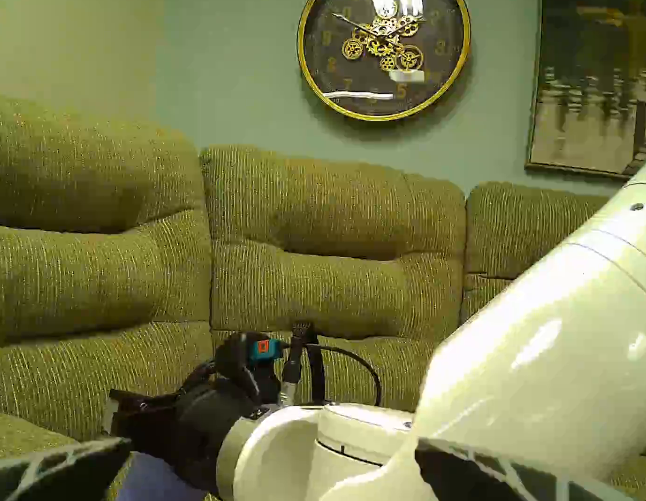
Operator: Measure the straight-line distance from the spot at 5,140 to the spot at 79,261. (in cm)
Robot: 23.8
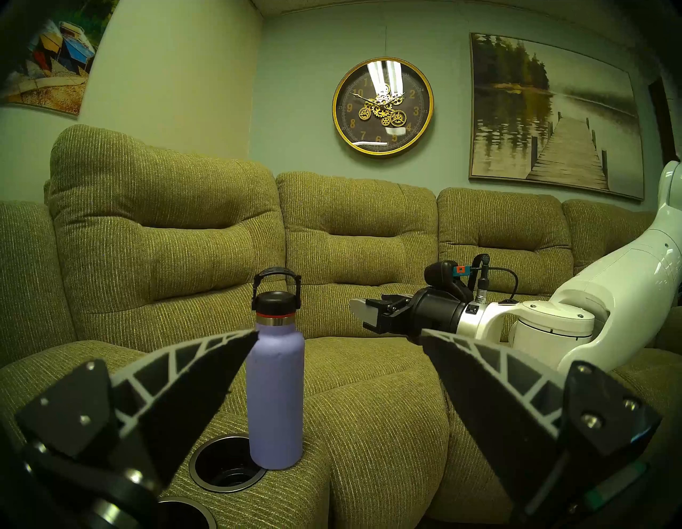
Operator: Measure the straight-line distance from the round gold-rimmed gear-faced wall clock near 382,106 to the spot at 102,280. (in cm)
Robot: 156.7
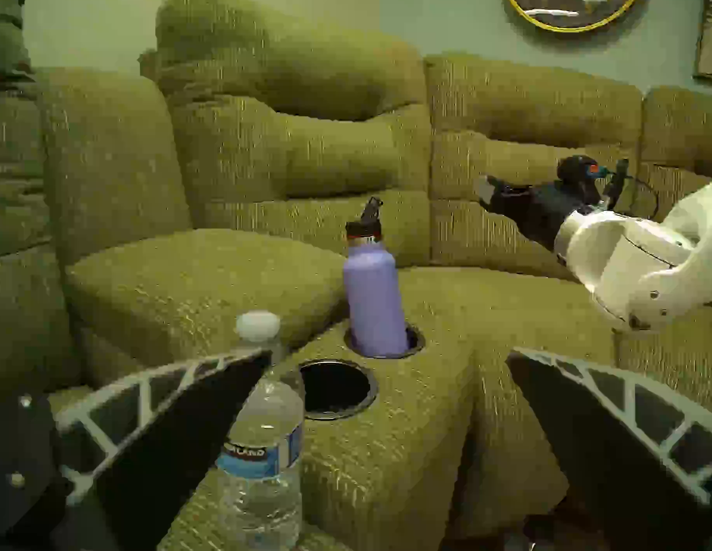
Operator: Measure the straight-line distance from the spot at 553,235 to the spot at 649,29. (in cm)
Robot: 149.3
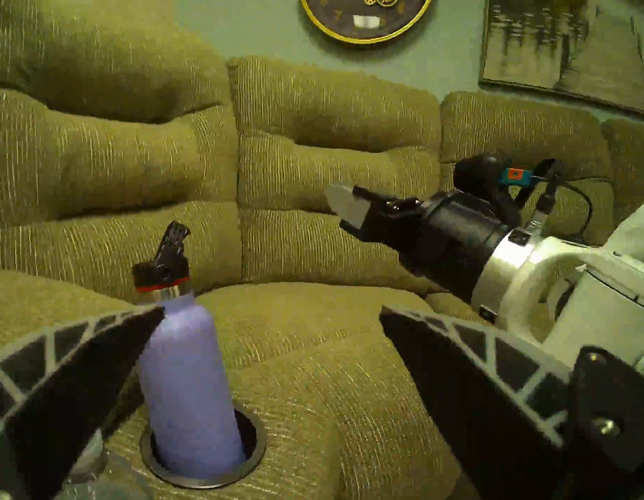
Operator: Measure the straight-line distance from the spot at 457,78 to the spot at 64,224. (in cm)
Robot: 153.1
